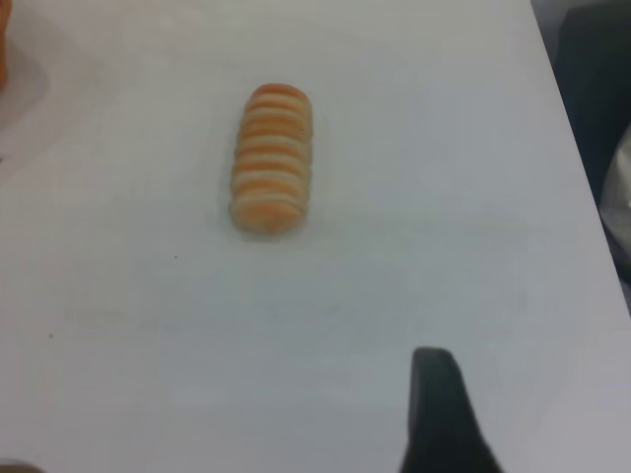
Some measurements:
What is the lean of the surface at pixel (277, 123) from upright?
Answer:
88°
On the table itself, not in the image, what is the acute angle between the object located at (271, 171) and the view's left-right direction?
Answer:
86°
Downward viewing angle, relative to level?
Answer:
58°
